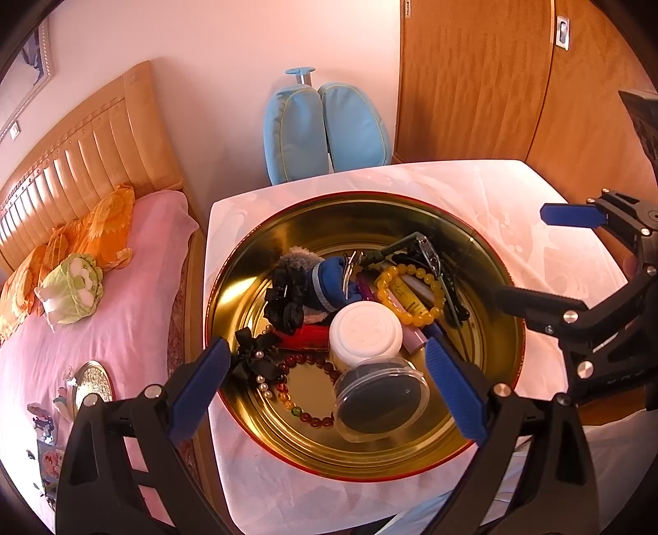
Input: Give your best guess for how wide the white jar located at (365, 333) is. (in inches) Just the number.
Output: 2.3
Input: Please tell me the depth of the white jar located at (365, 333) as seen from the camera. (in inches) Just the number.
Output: 7.4
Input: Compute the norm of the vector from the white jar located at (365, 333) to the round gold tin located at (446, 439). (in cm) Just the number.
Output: 12.6
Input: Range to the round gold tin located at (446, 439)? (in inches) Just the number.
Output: 6.6
